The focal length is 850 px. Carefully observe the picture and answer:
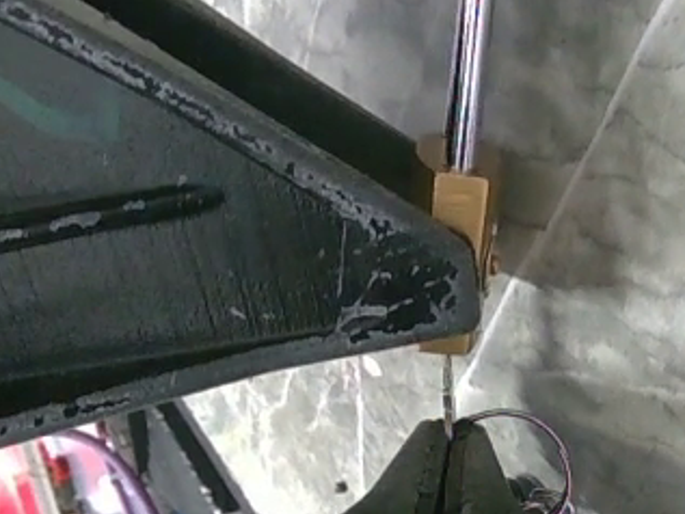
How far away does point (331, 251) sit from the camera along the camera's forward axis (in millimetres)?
110

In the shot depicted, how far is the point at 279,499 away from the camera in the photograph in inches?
11.95

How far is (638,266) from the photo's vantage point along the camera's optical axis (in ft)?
0.377

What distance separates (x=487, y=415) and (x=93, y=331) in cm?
7.6

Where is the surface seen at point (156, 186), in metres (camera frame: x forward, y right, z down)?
(0.110, -0.022, -0.008)

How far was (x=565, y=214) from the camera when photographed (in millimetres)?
127

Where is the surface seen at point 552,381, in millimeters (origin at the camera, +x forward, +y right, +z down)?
(140, 35, 21)

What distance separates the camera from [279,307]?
0.369ft

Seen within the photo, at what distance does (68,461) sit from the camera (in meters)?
0.959

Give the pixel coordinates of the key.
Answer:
[448, 389]

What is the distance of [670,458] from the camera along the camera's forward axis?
0.384 feet

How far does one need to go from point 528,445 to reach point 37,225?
0.293 ft

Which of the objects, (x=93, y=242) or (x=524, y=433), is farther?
(x=524, y=433)

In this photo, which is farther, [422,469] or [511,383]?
[511,383]

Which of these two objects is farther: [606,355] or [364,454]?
[364,454]

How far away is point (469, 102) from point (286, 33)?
0.092m

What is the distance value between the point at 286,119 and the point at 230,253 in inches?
0.96

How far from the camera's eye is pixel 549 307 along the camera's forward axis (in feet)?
0.443
